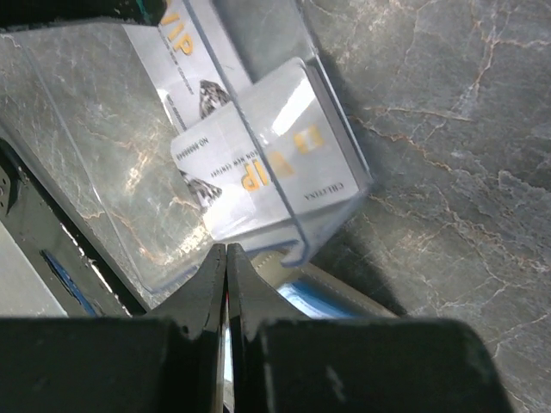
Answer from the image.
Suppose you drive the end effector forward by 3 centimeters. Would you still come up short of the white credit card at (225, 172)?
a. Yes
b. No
a
